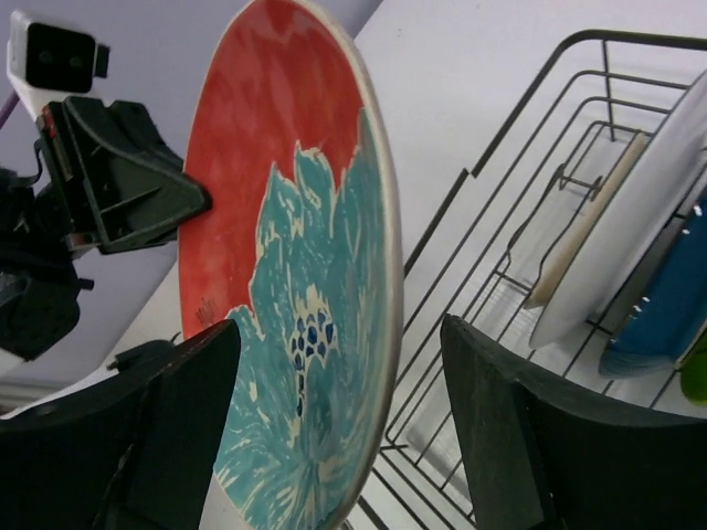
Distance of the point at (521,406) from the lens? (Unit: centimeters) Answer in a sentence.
The camera is 7.8 centimeters from the point at (521,406).

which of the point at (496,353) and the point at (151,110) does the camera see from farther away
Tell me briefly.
The point at (151,110).

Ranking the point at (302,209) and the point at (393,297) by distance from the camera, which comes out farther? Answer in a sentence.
The point at (302,209) lies farther out.

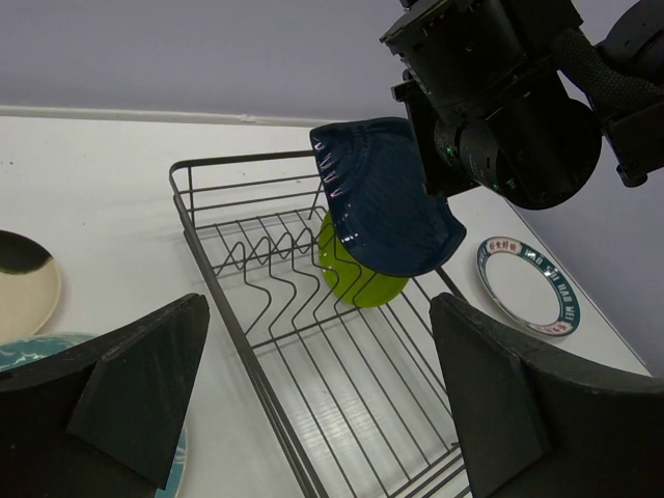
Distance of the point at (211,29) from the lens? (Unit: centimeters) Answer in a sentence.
The camera is 58.2 centimeters from the point at (211,29).

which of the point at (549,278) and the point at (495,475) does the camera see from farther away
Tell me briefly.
The point at (549,278).

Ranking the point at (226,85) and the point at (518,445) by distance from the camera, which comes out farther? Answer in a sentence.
The point at (226,85) lies farther out.

